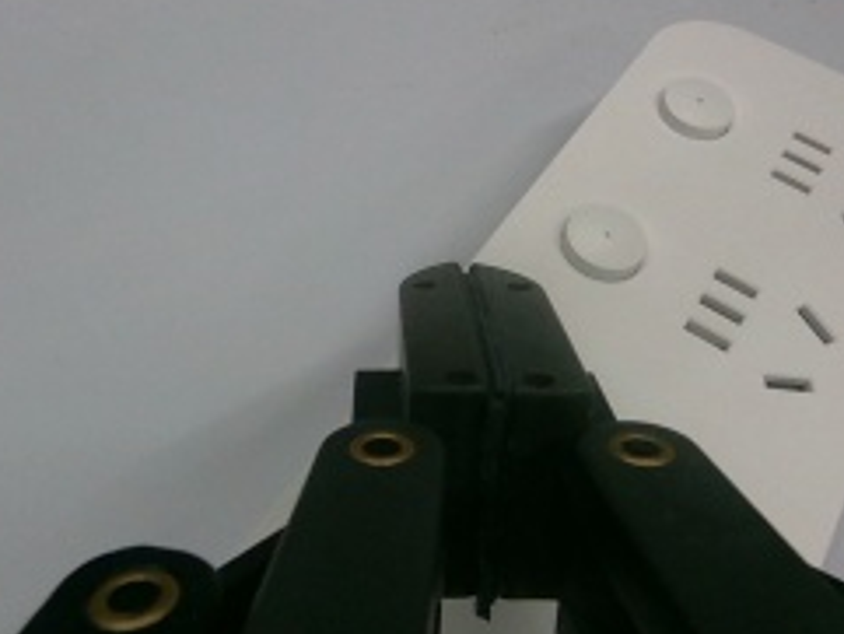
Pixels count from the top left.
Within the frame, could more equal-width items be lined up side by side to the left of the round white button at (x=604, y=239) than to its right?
Yes
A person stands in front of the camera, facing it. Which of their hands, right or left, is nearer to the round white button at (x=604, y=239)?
Left
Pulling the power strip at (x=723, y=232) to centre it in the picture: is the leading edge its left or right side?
Left
